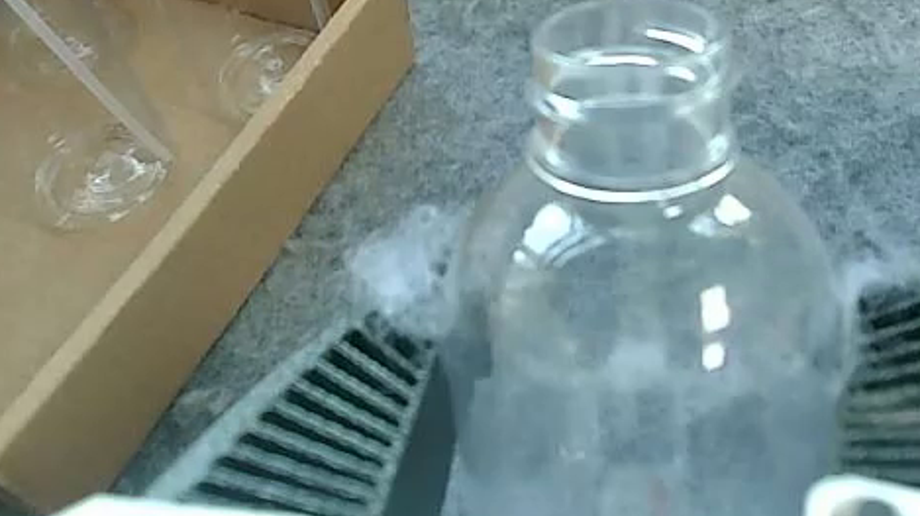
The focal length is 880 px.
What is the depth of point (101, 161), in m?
0.255
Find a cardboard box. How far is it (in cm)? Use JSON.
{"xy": [53, 305], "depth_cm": 22.7}
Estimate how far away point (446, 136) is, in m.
0.252
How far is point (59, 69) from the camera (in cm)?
21.7
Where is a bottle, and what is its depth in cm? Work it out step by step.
Pixel: (646, 354)
Edges: (460, 299), (838, 299)
Apparent size = 838 - 460 = 378 px
Real size: about 4.7 cm
Depth = focal length * real size / apparent size = 880 * 4.7 / 378 = 10.9 cm
